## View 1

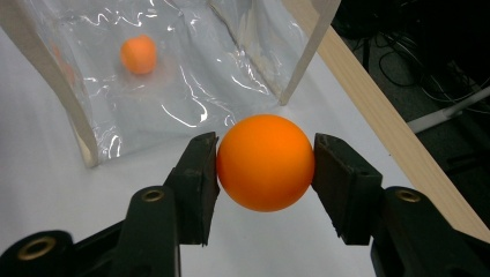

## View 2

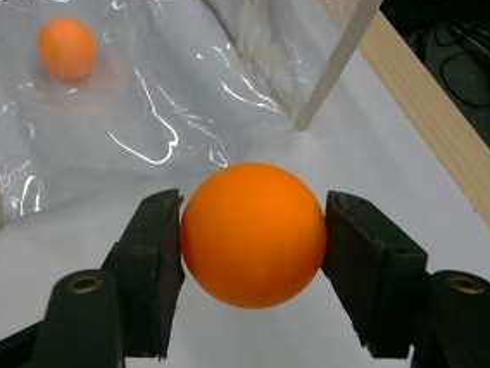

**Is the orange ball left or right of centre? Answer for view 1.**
left

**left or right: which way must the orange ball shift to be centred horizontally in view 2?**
right

